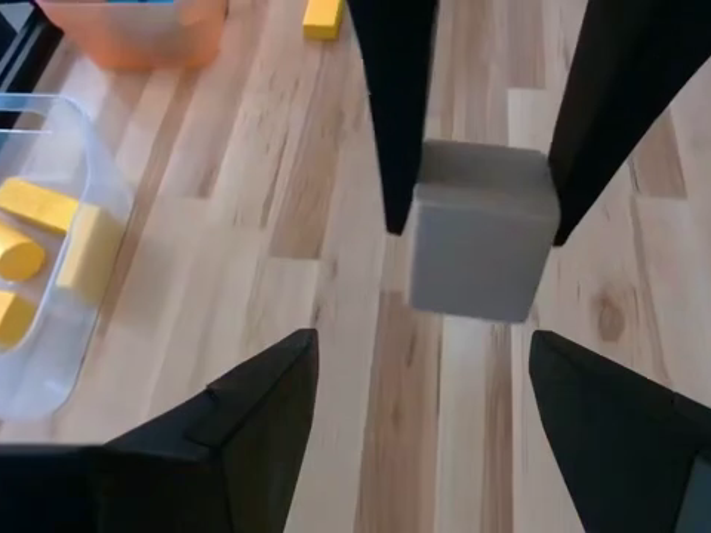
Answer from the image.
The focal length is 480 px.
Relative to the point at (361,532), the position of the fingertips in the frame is higher.
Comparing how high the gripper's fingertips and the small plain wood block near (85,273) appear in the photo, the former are lower.
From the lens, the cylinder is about 30.5 cm away.
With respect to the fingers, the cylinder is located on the left.
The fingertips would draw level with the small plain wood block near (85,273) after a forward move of 18.8 cm.
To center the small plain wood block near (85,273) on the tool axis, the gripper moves 20.6 cm to the left and 5.0 cm down.
